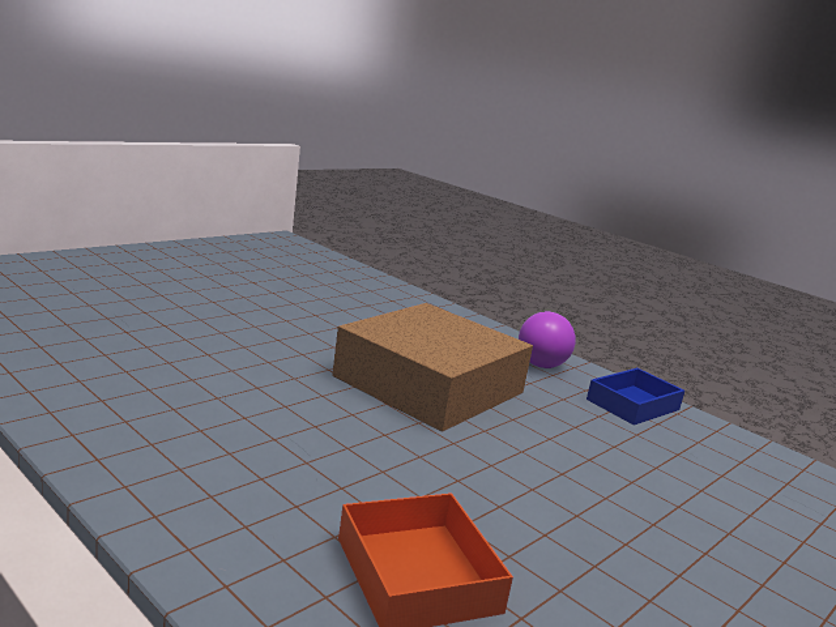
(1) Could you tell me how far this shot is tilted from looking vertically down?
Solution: 71°
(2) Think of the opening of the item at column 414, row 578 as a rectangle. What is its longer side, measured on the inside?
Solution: 94 millimeters
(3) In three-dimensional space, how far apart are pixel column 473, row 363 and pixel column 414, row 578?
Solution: 266 millimeters
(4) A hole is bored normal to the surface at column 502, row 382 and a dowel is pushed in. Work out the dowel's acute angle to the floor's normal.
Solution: 90°
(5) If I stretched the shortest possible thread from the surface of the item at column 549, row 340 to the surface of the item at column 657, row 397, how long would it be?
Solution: 54 millimeters
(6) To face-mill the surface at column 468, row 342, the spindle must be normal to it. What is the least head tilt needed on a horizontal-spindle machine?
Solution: 90°
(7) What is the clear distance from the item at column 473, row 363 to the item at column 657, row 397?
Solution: 72 millimeters
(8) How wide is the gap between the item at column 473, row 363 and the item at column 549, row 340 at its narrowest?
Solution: 56 millimeters
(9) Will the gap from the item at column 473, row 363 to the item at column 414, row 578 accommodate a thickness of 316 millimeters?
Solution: no
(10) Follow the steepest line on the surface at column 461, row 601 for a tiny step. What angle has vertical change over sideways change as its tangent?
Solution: 90°
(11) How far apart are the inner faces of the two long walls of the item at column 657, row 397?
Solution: 58 millimeters
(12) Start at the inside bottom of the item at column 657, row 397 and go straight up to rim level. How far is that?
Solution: 21 millimeters
